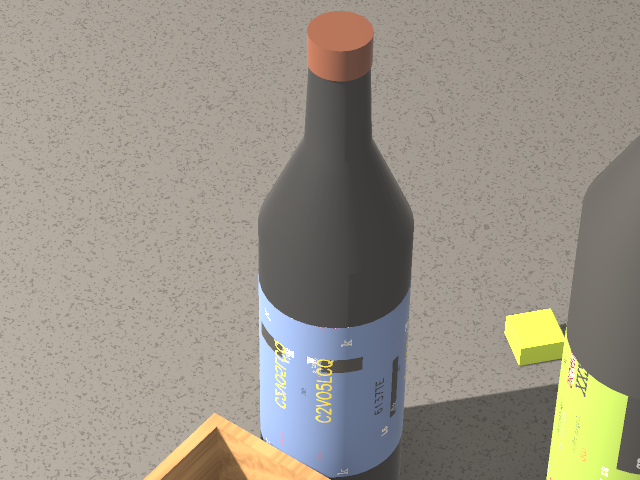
Looking through the camera, the block @ 534,336 is about 1193 mm away.
Measured point to point, the block @ 534,336 and the point at 303,380 are 205 mm apart.
The straight-line distance between the point at 132,23 and the bottle @ 336,275 is 499 mm.
Of the point at 499,374 and the point at 132,23, the one farther from the camera is the point at 132,23.
The point at 269,404 sits 1071 mm from the camera.
Going straight from the point at 466,386 to the point at 499,374 covers 22 mm.
